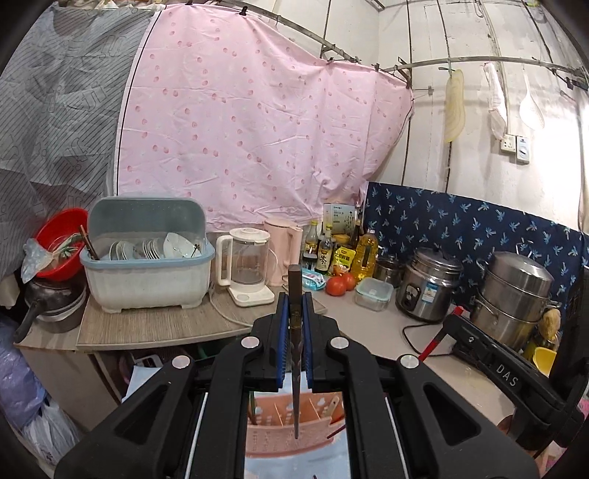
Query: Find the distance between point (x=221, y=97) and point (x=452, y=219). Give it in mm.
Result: about 1109mm
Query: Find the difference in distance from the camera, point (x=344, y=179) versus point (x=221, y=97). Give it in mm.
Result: about 497mm
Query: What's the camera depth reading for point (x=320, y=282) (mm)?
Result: about 969mm
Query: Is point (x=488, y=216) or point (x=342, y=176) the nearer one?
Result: point (x=488, y=216)
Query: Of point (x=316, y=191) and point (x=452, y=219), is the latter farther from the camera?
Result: no
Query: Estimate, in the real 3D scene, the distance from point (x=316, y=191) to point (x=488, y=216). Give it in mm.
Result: about 862mm
